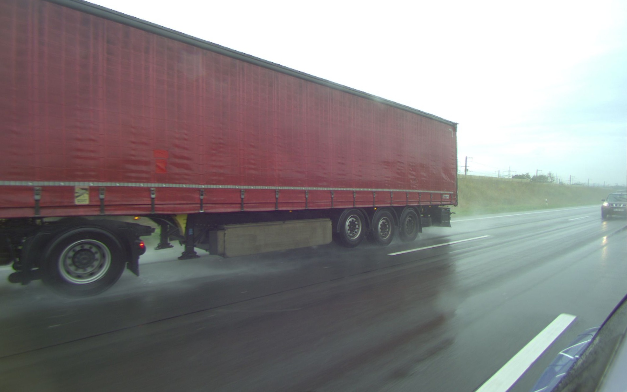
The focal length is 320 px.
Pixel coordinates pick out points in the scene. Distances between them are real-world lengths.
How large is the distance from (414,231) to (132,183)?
305 inches

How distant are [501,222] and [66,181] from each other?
16321 mm

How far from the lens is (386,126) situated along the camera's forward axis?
9.03 metres

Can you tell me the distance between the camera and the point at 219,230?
236 inches

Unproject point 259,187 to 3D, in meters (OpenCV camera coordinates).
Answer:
(-0.96, -0.09, 6.27)

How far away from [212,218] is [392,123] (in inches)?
228

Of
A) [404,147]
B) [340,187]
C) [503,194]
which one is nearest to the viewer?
[340,187]

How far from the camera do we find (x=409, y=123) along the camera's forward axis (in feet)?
32.0

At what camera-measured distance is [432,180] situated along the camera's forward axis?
10.6 meters

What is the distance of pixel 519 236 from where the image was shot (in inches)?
419

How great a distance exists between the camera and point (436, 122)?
10.7 m

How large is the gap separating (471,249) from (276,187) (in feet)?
17.5

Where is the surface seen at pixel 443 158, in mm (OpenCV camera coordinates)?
(4592, -1102, 11068)

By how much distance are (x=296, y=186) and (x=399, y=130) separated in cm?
418

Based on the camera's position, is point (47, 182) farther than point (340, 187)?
No

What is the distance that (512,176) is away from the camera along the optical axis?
60045 mm

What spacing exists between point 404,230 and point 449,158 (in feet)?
11.1

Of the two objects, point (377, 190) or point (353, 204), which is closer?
point (353, 204)

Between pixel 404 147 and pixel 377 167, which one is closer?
pixel 377 167

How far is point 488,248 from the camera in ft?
27.6

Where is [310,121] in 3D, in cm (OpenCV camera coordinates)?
(3, -150, 712)

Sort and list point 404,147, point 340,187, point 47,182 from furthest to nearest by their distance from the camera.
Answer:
point 404,147 → point 340,187 → point 47,182

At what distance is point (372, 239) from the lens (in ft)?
31.1
